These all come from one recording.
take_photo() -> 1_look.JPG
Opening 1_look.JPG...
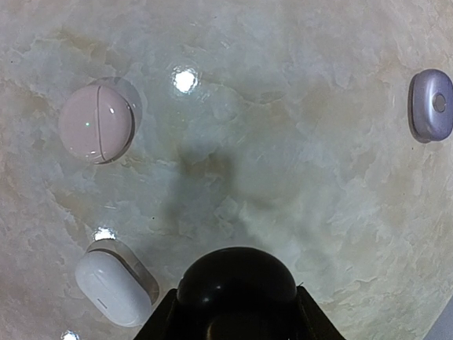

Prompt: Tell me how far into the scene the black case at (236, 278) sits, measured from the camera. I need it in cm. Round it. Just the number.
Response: 8

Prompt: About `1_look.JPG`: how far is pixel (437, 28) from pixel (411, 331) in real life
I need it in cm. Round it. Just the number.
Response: 36

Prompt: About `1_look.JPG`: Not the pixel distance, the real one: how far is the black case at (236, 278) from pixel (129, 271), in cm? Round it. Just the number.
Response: 13

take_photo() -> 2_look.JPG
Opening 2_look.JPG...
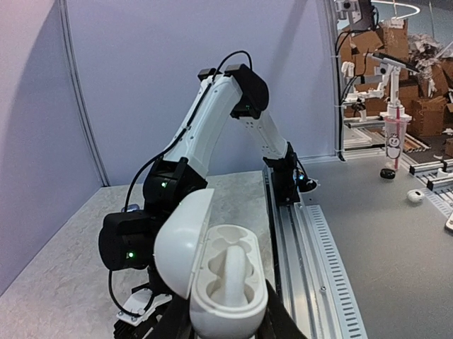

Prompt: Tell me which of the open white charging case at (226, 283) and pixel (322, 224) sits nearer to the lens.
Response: open white charging case at (226, 283)

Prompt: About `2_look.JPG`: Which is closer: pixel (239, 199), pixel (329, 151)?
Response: pixel (239, 199)

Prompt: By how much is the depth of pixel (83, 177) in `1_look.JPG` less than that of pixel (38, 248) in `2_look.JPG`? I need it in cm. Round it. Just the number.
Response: 43

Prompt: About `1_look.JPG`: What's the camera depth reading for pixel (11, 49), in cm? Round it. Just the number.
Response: 15

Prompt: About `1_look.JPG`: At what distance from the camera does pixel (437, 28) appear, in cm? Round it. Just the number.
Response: 19

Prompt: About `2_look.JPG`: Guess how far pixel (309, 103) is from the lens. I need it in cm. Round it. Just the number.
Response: 82

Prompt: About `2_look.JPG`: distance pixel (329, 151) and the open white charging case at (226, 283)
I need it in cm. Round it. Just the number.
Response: 92

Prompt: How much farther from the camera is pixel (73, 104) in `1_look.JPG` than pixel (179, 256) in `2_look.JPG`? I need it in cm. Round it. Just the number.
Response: 8

